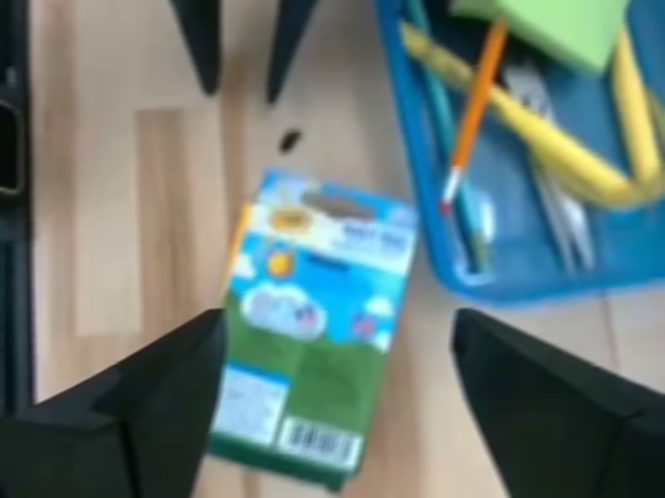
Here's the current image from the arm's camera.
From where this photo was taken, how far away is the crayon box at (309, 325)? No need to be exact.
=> Roughly 18 cm.
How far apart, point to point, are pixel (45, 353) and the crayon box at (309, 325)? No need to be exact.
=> Around 13 cm, point to point.
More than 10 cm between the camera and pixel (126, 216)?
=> yes
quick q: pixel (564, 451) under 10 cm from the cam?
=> yes
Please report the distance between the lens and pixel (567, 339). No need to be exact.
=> Approximately 21 cm.
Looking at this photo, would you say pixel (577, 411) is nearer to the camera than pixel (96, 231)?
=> yes
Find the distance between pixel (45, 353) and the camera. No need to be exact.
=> Maybe 20 cm.
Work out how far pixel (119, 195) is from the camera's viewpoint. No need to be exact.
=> Pixel (119, 195) sits about 21 cm away.
